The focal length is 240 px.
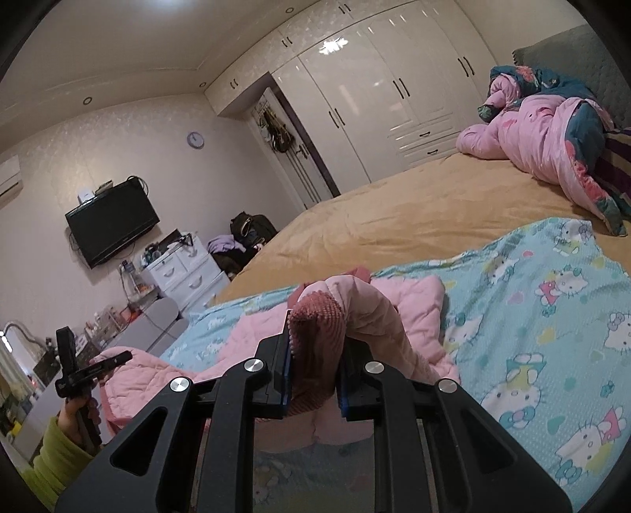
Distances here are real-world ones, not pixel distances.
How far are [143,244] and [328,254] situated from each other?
172.4 centimetres

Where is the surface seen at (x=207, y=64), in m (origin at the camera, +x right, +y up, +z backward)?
(-1.296, 2.366, -2.009)

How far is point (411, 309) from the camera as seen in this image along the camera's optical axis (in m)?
0.39

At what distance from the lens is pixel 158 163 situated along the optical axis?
1957 millimetres

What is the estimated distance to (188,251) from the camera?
176.1 centimetres

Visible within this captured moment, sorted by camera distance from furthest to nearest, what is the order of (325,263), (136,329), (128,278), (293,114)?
(293,114) > (128,278) > (136,329) > (325,263)

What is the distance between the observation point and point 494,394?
0.21 metres

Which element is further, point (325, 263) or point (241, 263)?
point (241, 263)

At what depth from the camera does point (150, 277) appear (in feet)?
4.88

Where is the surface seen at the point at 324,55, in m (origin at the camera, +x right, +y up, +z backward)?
(0.109, 2.194, -1.922)

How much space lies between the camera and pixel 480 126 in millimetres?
991

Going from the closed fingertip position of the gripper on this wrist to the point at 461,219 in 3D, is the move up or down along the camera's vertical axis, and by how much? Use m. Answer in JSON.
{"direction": "up", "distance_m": 0.160}

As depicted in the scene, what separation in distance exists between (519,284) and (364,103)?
246.3 cm

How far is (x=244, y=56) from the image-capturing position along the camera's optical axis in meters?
2.14

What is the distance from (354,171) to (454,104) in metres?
1.39

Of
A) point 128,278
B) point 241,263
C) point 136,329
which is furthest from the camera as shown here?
point 241,263

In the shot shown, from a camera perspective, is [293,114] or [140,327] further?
[293,114]

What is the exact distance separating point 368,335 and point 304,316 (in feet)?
0.14

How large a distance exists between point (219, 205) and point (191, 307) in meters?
1.32

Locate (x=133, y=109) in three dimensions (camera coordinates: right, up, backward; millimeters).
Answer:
(-1997, 1658, -1702)

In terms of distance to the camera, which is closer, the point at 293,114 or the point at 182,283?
the point at 182,283

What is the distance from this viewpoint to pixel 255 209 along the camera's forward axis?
299.9 cm

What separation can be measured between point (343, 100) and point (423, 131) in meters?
0.91

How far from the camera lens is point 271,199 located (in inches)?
129.29

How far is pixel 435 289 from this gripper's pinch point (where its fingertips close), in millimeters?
346

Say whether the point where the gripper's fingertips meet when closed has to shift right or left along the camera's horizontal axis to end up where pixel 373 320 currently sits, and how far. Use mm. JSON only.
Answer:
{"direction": "right", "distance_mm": 26}

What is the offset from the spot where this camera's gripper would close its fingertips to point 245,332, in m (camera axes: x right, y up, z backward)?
(-0.179, -0.152, -0.456)
